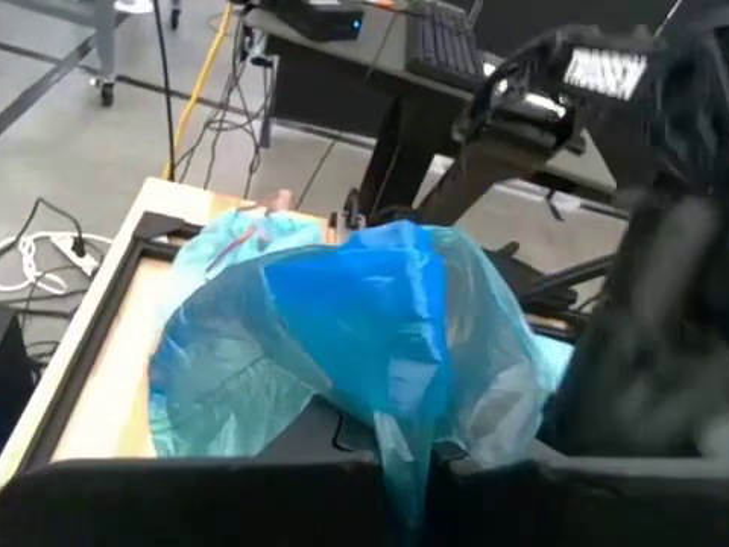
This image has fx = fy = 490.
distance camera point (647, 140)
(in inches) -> 8.6 in
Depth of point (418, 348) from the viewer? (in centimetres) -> 7.9 cm
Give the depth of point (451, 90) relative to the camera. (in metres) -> 0.898 m
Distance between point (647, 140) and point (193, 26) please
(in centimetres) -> 346.8 cm
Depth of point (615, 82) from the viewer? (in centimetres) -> 28.1 cm
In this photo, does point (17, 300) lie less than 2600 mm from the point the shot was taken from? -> yes
